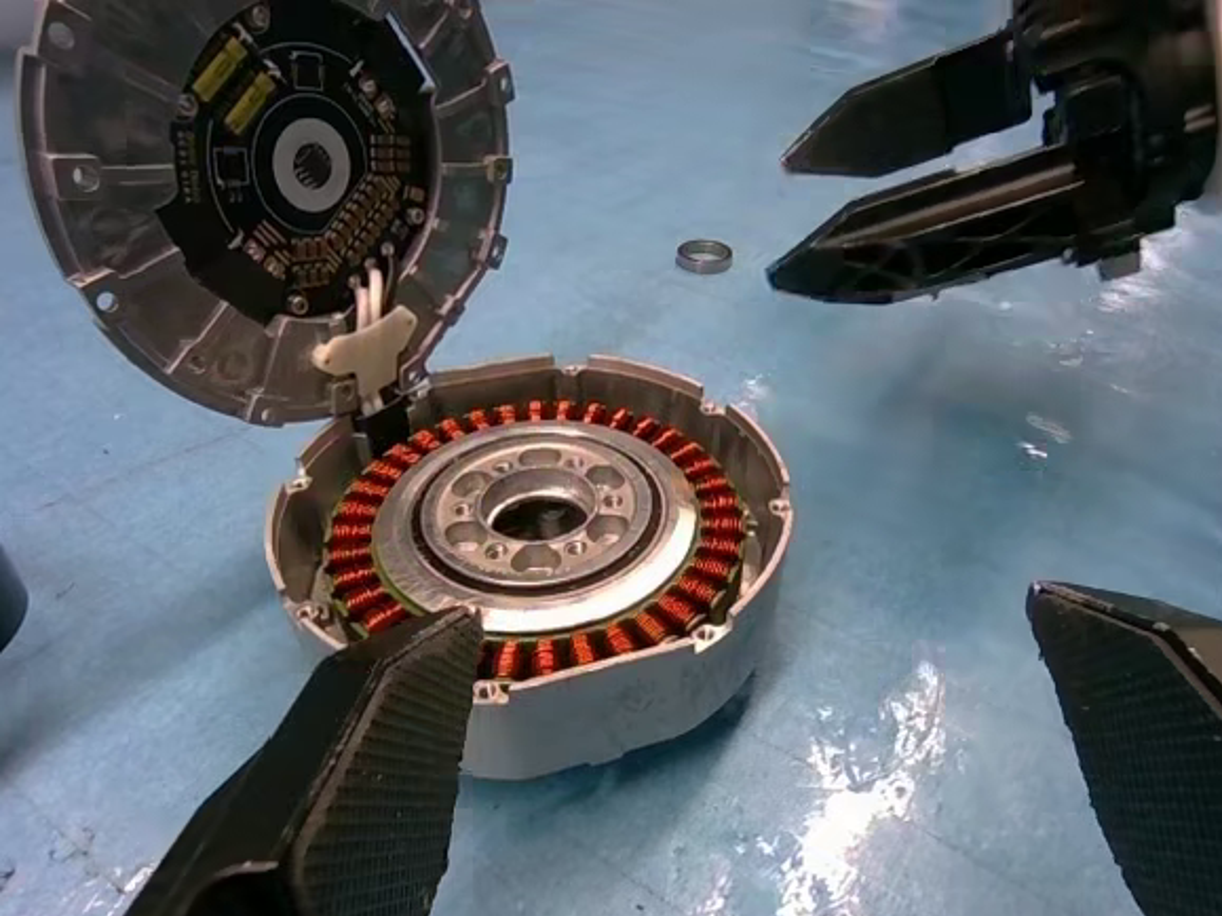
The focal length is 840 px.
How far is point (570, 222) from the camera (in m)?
0.317
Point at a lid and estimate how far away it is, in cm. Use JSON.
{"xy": [233, 155], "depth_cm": 12.2}
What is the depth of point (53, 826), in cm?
13.1
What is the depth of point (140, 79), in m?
0.107
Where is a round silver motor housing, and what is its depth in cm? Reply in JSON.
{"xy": [594, 714], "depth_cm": 12.3}
